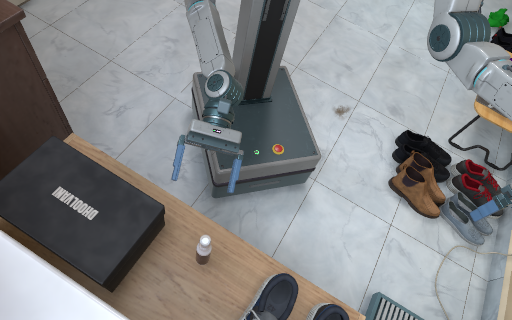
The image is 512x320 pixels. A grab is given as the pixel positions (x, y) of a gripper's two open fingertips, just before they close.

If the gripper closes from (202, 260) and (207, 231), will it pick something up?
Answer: Yes

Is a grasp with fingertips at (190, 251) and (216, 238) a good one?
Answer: Yes

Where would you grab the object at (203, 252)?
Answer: [[193, 245], [215, 248]]

